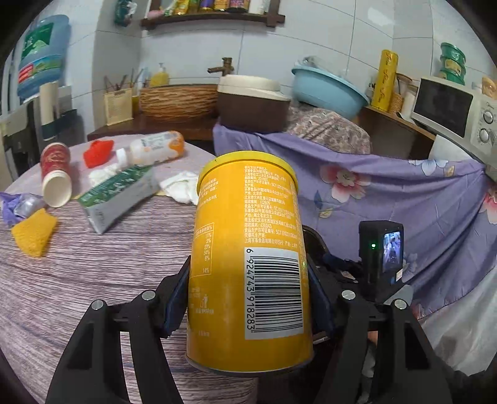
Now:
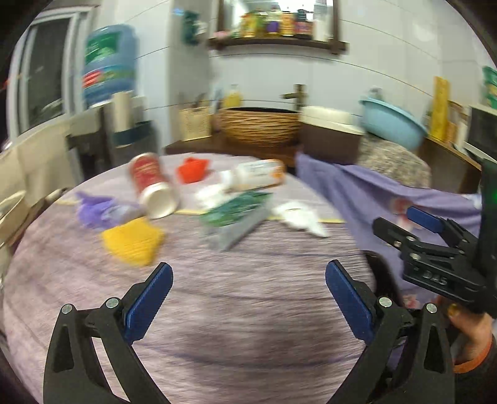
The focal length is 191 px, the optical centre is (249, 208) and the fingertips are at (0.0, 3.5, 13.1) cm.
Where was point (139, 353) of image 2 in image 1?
[35, 343]
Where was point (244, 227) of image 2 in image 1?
[120, 206]
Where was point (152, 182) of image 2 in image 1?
[48, 172]
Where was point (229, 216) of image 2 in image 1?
[100, 194]
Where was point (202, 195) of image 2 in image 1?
[93, 177]
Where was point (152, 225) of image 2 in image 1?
[53, 215]
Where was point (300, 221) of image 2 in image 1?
[181, 193]
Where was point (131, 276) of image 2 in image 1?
[33, 267]
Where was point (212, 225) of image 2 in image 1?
[83, 206]
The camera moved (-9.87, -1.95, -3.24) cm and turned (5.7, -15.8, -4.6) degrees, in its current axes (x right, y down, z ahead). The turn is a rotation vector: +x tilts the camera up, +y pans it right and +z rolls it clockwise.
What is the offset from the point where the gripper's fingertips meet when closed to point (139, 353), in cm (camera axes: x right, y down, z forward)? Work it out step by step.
Same point in image 1: (35, 343)
Lens distortion: too large to triangulate
Depth by eye: about 13.1 cm
Right of the camera: about -11.5 cm
Down from the camera: about 15.1 cm
From the fingertips = (right, down, depth) - fingertips = (-11.5, 15.1, 13.1) - (0.0, 3.5, 13.1) = (-11.5, 11.6, 0.0) cm
Would closing now pinch that exact spot? no
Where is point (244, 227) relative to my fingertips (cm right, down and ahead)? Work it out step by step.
Same point in image 1: (120, 206)
Lens distortion: too large to triangulate
Depth by eye: about 28.2 cm
Right of the camera = (x - centre x) * depth / focal length = (244 - 249) * 28.2 / 191 = -0.7 cm
Down from the camera = (y - centre y) * depth / focal length = (227 - 208) * 28.2 / 191 = 2.8 cm
From the fingertips = (right, down, depth) - fingertips = (-0.7, 2.8, 28.2) - (0.0, 3.5, 13.1) = (-0.7, -0.7, 15.1) cm
Would closing now pinch that exact spot? no
